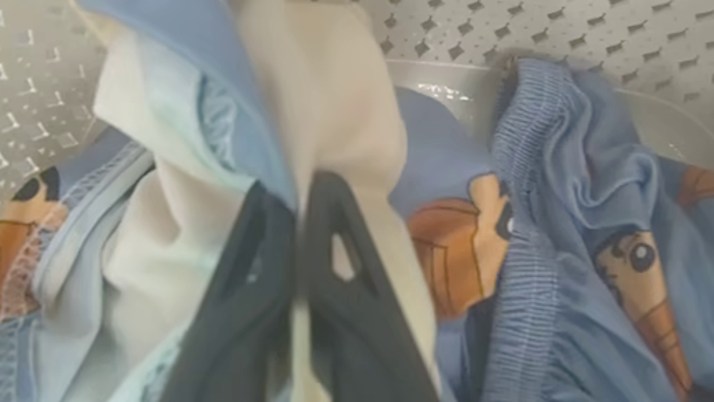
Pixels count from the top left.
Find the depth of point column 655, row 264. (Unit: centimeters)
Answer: Approx. 18.1 cm
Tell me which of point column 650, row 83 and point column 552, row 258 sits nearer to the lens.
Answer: Point column 552, row 258
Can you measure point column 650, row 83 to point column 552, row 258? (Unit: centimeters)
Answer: Approx. 7.4 cm
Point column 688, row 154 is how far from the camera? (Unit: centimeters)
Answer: Approx. 21.7 cm
